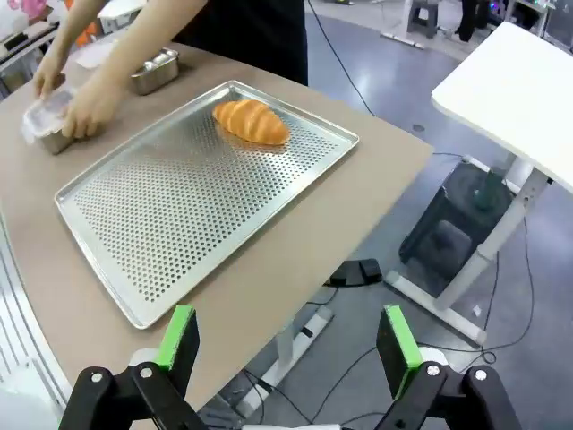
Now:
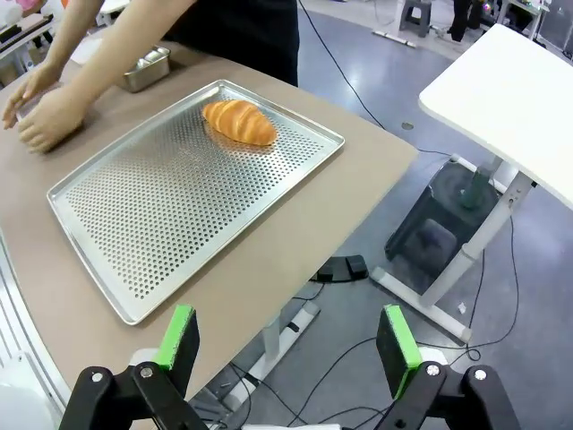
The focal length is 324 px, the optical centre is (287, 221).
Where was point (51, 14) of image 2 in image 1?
[57, 21]
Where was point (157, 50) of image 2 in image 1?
[165, 53]
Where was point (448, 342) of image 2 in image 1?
[463, 345]
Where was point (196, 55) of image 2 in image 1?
[205, 57]
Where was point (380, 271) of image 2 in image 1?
[394, 275]
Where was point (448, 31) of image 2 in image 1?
[456, 32]
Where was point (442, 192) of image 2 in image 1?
[456, 192]
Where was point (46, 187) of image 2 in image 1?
[53, 190]
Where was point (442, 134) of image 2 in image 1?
[453, 136]
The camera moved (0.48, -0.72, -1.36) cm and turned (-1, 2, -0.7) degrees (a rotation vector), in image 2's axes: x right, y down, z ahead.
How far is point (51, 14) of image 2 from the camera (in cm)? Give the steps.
Same point in image 1: (57, 21)
Lens distortion: too large to triangulate
Depth ≈ 114.3 cm
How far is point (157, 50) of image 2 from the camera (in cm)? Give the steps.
Same point in image 1: (165, 53)
Lens distortion: too large to triangulate
Depth ≈ 63.6 cm
